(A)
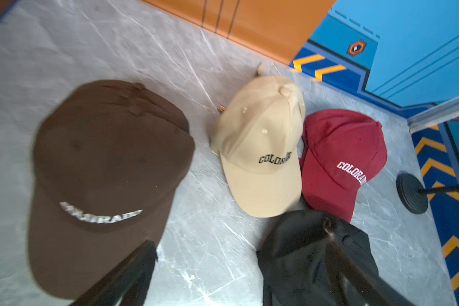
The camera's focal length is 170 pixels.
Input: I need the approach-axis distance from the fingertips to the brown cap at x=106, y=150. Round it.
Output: Approximately 10 cm.
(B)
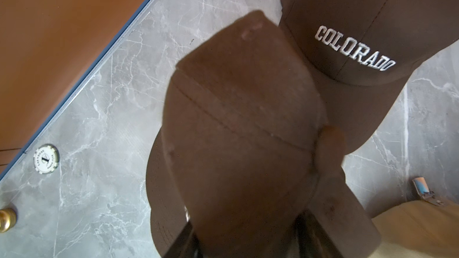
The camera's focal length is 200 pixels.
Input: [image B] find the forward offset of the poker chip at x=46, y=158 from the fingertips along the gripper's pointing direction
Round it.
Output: Approximately 16 cm.
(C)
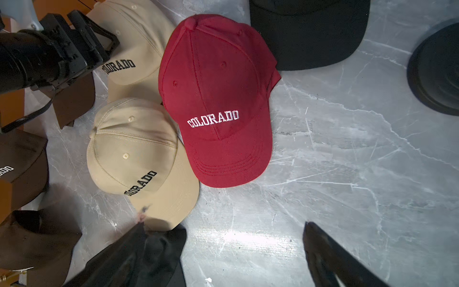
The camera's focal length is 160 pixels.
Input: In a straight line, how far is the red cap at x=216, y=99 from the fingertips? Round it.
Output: Approximately 16 cm.
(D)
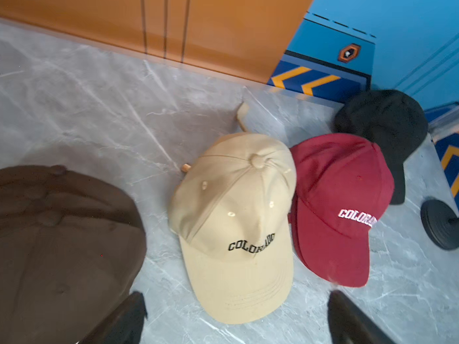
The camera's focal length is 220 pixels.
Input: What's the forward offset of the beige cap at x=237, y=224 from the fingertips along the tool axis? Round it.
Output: Approximately 16 cm.
